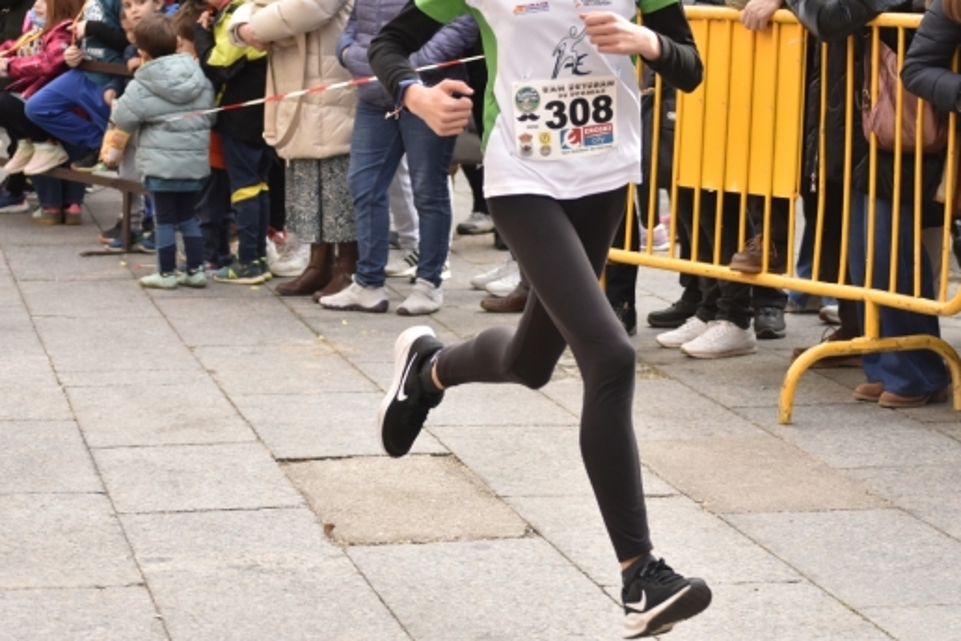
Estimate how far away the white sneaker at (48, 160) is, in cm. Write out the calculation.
Opposite edges: (22, 171), (65, 151)
Physical size across the view: about 26.5 cm
Size in pixels = sqrt((65 - 22)^2 + (171 - 151)^2) = 47 px
Focal length: about 4010 px
Depth = focal length * physical size / size in pixels = 4010 * 26.5 / 47 = 2261.0 cm
